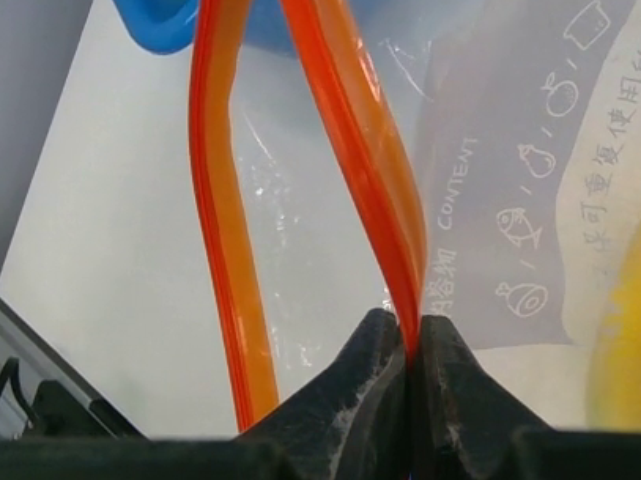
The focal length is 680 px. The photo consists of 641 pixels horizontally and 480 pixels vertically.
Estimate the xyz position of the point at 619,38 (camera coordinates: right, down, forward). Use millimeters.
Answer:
(146, -99, 315)

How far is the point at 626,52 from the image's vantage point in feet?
1.028

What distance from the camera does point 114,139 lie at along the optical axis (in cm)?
61.8

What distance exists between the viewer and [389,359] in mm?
114

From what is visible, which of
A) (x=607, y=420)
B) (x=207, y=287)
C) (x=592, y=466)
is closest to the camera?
(x=592, y=466)

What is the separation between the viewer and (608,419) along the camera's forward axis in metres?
0.305

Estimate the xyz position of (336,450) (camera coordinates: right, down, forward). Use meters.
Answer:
(0.002, 0.024, 0.077)

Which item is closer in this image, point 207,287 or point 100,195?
point 207,287

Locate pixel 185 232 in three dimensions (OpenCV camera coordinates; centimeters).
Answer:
(-10.0, -0.6, 53.7)

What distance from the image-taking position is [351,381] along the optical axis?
10.5 centimetres

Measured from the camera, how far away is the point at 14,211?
74.7 centimetres

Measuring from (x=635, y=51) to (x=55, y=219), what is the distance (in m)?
0.529

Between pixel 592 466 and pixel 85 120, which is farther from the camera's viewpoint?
pixel 85 120

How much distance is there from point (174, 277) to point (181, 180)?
0.076 meters

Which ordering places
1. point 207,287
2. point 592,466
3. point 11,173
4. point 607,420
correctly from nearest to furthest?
point 592,466 < point 607,420 < point 207,287 < point 11,173

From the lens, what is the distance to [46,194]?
67.9cm

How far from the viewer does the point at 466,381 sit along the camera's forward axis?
0.102 meters

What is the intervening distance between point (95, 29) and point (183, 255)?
26.5 cm

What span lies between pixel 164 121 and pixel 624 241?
392 millimetres

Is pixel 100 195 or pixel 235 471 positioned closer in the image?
pixel 235 471

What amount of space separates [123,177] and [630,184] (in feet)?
1.405

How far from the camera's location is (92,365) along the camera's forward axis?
0.594m

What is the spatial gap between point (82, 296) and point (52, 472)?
24.05 inches
